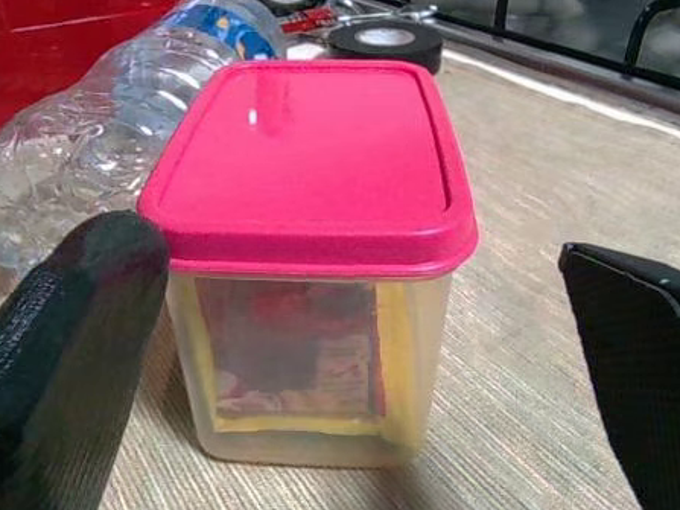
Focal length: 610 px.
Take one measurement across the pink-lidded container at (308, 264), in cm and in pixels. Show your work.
Real size: about 11.3 cm
Edges: (308, 61), (308, 466)
Size in pixels = 466 - 61 = 405 px
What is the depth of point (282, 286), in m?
0.116
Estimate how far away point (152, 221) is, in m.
0.106
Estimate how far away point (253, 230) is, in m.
0.112
